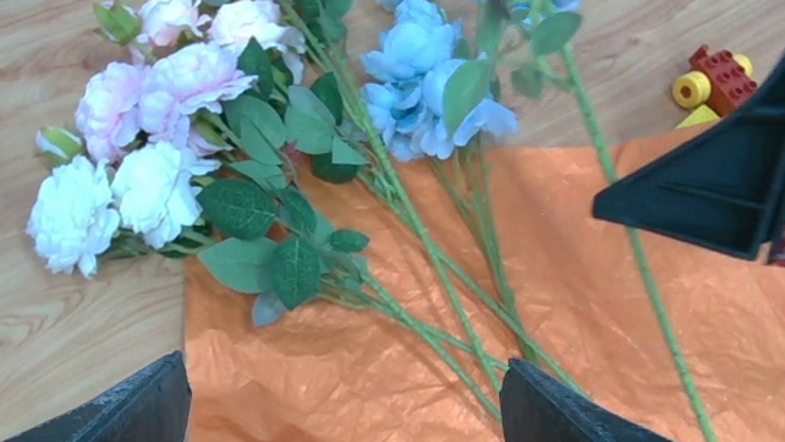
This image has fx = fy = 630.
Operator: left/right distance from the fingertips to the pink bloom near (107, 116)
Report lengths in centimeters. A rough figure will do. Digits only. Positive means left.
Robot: 16
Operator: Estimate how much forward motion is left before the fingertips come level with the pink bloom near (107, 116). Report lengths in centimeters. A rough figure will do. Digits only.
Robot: 26
